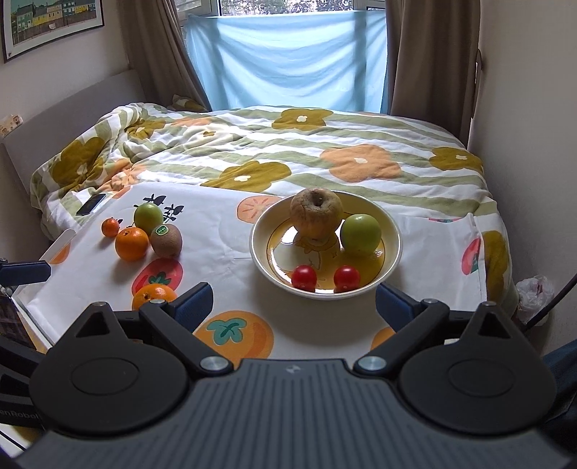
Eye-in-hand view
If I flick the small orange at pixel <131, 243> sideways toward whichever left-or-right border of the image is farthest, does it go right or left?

right

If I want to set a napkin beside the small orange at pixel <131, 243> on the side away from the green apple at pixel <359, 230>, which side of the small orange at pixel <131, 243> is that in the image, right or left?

left

